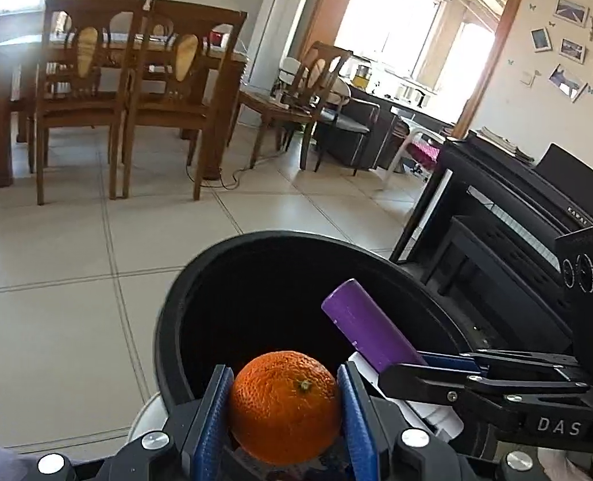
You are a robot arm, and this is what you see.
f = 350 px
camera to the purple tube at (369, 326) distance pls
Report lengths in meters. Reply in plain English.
Along the camera's viewing axis, the purple tube at (369, 326) is 0.21 meters out.

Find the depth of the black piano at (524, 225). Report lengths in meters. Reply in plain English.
From the viewpoint of this photo, the black piano at (524, 225) is 1.21 meters away.

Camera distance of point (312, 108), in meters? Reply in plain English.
The camera sees point (312, 108) at a depth of 2.68 meters.

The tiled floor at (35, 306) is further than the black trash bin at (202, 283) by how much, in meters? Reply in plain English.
The difference in camera distance, the tiled floor at (35, 306) minus the black trash bin at (202, 283), is 0.69 meters.

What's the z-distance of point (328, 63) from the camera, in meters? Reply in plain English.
Point (328, 63) appears at a camera distance of 2.52 meters.

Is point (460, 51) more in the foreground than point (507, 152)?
no

